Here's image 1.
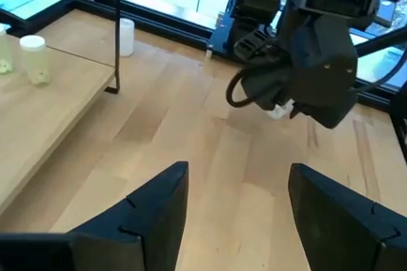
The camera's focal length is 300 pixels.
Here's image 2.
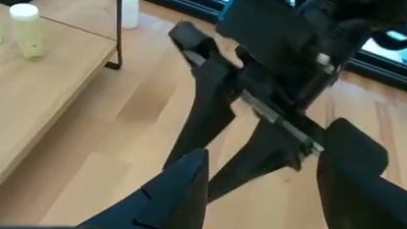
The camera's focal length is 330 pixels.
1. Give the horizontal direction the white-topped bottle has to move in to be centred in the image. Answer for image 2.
Right.
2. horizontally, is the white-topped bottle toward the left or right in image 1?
Left.
